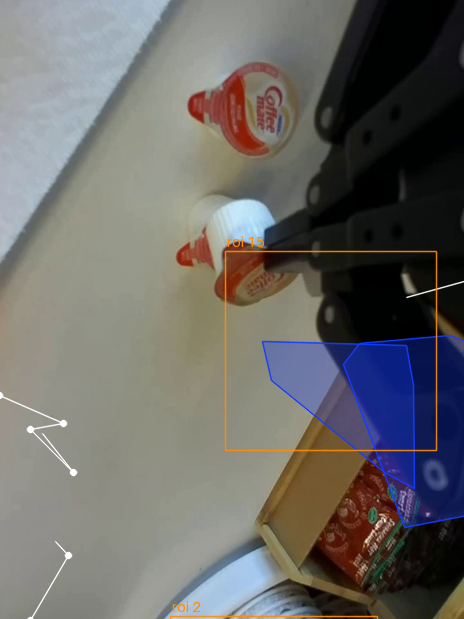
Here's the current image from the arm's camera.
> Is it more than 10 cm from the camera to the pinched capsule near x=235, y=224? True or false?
true
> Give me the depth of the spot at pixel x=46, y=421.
23.6 cm
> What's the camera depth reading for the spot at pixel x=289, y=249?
14.7 cm
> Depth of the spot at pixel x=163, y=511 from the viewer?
30.5 cm
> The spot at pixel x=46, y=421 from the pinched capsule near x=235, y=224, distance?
13.9 cm
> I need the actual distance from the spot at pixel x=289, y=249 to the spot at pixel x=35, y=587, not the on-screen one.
26.8 cm
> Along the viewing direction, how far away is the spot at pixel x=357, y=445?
30.7 cm
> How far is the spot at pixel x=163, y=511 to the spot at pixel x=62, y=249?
18.9 cm
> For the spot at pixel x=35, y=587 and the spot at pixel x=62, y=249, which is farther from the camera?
the spot at pixel x=35, y=587
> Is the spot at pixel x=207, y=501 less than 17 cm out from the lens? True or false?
false
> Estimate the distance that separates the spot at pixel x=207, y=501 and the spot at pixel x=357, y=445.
11.0 cm
